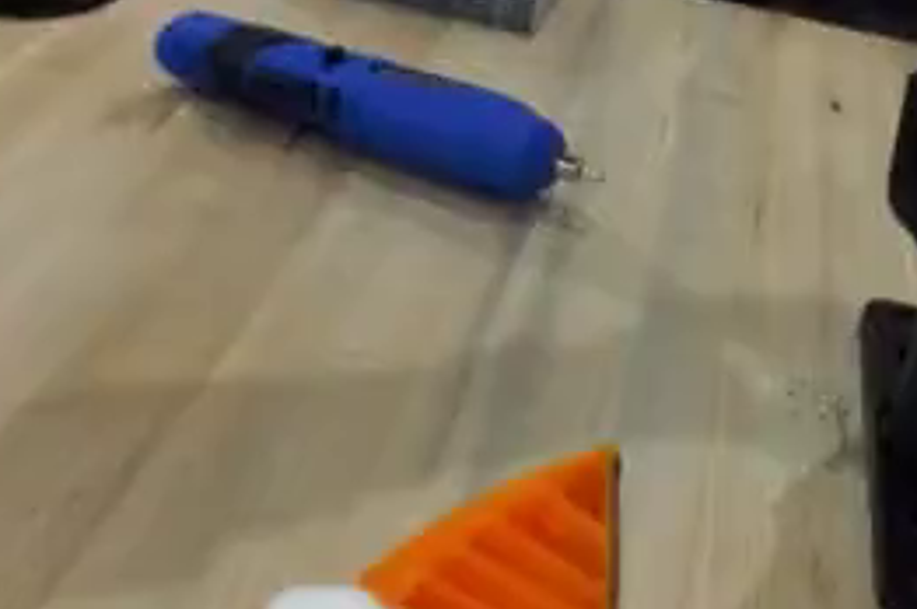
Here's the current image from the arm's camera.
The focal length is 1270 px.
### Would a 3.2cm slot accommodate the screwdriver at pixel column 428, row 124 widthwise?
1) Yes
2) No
2

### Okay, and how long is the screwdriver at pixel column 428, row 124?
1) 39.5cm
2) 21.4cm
2

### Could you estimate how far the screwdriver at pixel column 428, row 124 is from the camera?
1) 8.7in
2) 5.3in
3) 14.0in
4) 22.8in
4

